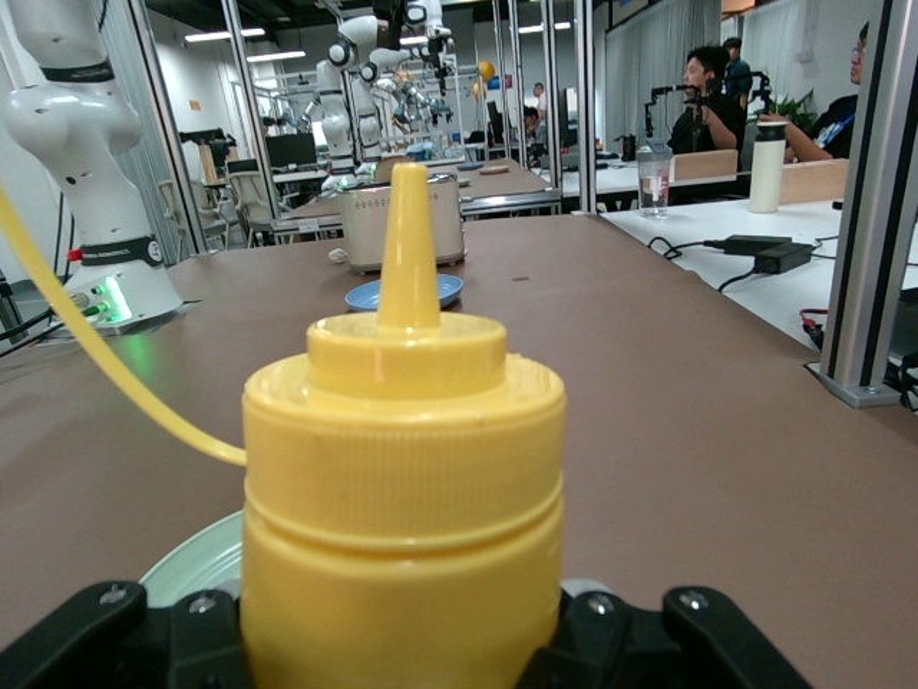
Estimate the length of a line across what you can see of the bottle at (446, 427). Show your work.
Real size ≈ 5.1 cm
Opposite edges: (245, 424), (562, 429)
Size in pixels = √((562 - 245)² + (429 - 424)²) = 317 px
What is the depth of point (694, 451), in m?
0.460
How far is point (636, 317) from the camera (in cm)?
76.8
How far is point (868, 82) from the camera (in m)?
0.440
